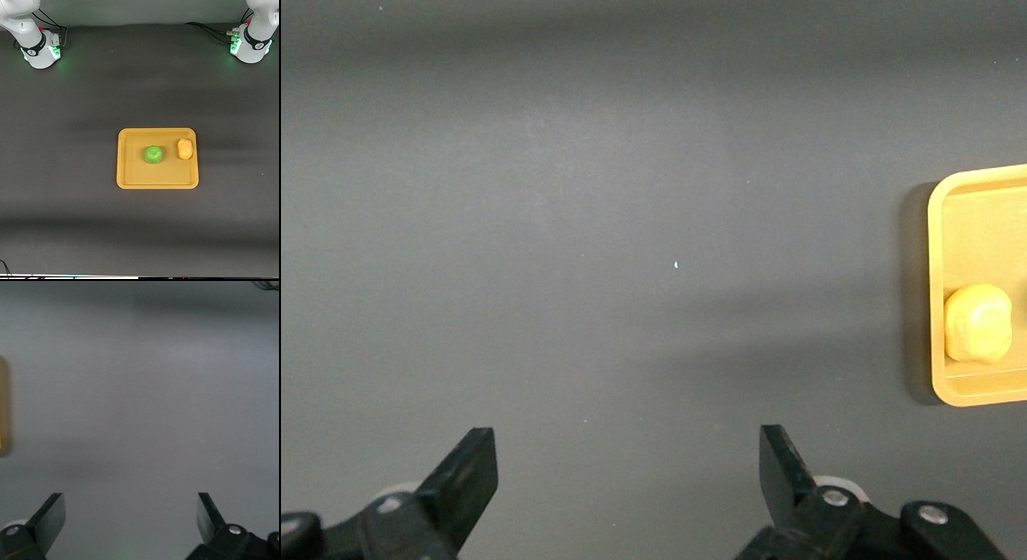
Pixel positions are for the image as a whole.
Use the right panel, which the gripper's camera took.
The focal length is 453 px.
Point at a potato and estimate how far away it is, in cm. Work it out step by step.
Position in the image: (978, 324)
Edge pixels: (978, 283), (978, 361)
Apparent size = 361 - 283 = 78 px
True size ~ 8.4 cm
Depth = focal length * true size / apparent size = 453 * 8.4 / 78 = 48.8 cm
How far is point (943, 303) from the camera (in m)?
0.49
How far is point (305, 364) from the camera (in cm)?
54.3
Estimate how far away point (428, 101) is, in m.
0.49
